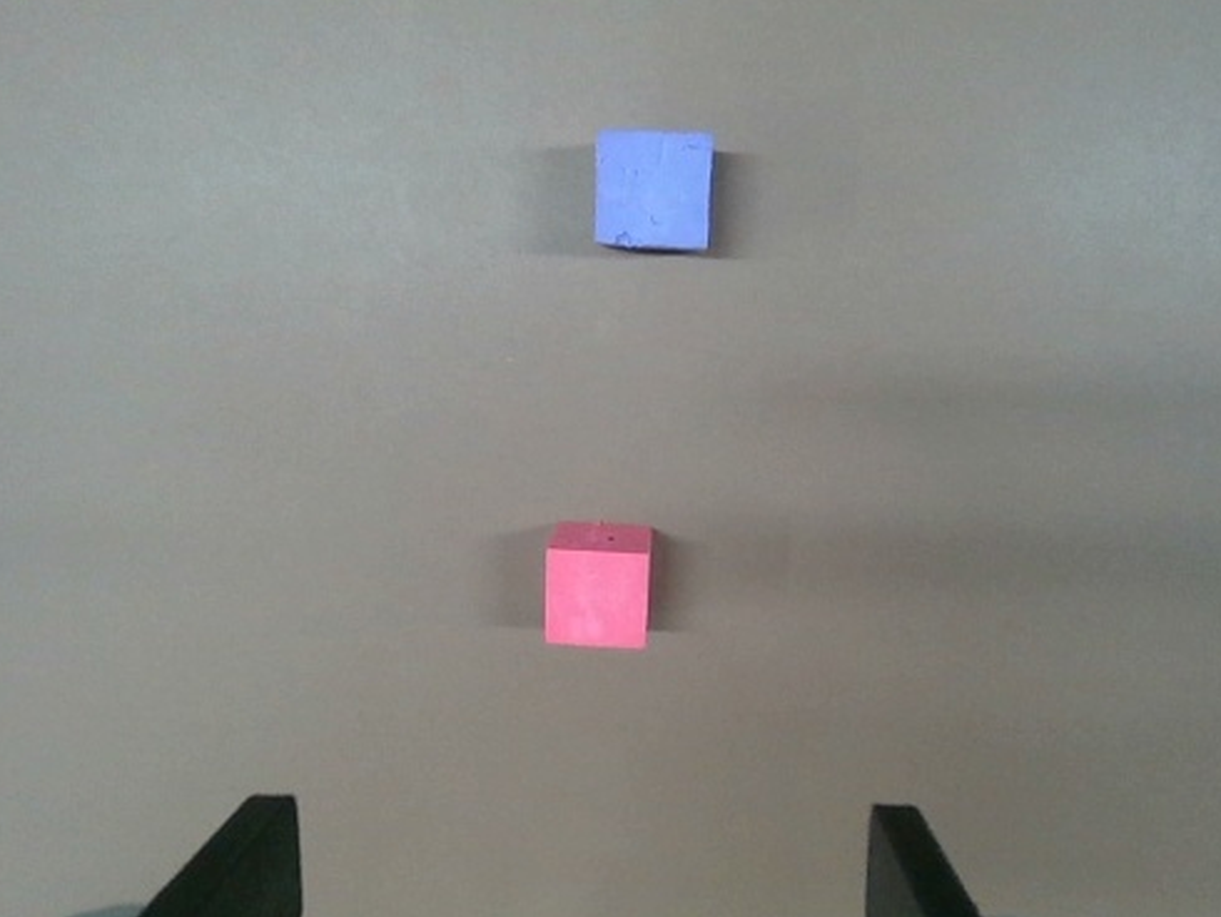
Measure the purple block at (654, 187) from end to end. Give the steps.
Actual span ≈ 6.0 cm
Opposite edges: (654, 130), (654, 247)
Apparent span = 247 − 130 = 117 px
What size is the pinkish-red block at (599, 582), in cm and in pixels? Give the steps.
Actual span ≈ 7.5 cm
Opposite edges: (599, 524), (599, 646)
Apparent span = 646 − 524 = 122 px
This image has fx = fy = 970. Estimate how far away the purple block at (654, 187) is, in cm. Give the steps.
Depth = focal length × actual span / apparent span = 970 × 6.0 / 117 = 49.7 cm
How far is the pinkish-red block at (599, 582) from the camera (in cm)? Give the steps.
Depth = focal length × actual span / apparent span = 970 × 7.5 / 122 = 59.6 cm
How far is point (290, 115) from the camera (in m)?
0.564
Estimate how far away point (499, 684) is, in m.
0.642
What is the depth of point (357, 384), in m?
0.600
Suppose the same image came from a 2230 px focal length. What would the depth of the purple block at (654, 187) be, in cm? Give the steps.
Depth = focal length × actual span / apparent span = 2230 × 6.0 / 117 = 114.4 cm
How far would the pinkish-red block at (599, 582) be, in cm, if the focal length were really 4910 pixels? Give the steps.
Depth = focal length × actual span / apparent span = 4910 × 7.5 / 122 = 301.8 cm
